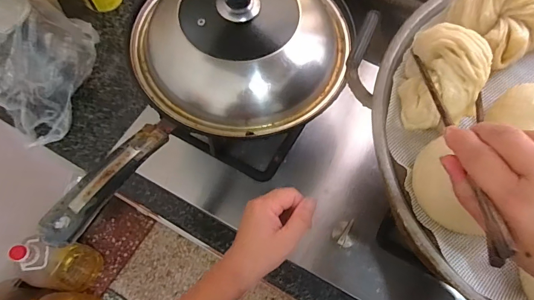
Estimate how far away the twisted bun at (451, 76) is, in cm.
32.6
